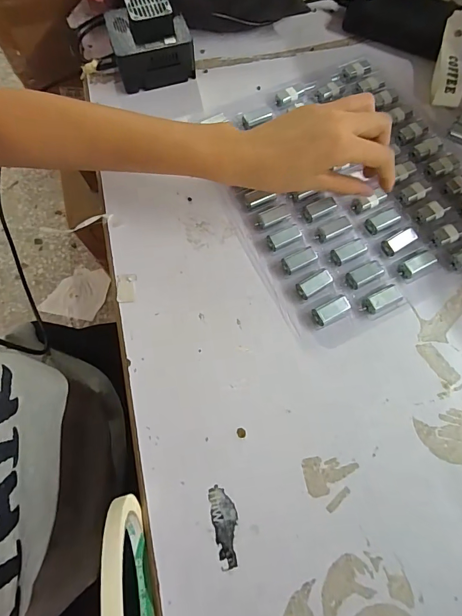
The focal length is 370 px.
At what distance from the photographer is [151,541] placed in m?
0.261

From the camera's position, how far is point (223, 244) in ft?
1.059

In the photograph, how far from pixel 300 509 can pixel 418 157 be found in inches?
12.46

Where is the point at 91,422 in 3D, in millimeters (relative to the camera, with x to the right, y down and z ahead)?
(-143, 114, 395)

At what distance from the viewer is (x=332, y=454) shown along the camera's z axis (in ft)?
0.913

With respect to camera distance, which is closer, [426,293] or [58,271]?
[426,293]

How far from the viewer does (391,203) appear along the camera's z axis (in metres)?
0.329

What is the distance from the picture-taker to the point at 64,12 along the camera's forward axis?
40.2cm

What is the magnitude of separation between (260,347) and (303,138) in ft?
0.528

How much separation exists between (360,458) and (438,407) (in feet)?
0.232

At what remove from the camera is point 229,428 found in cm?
28.2

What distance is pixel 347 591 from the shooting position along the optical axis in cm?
25.5

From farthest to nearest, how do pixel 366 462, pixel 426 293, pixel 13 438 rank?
pixel 426 293 > pixel 366 462 > pixel 13 438

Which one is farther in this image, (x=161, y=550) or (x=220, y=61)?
(x=220, y=61)

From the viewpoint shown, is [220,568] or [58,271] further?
[58,271]

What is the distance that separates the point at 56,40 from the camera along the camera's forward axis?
1.391 ft

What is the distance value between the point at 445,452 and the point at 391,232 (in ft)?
0.565

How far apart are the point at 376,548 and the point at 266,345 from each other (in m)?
0.147

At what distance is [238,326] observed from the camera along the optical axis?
0.303 meters

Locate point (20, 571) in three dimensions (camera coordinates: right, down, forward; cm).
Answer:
(-12.7, 15.7, 24.5)

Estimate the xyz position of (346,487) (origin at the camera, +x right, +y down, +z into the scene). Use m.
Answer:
(0.079, 0.121, 0.272)

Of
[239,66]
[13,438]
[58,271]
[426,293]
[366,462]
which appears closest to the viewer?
[13,438]

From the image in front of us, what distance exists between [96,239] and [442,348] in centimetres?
62.8
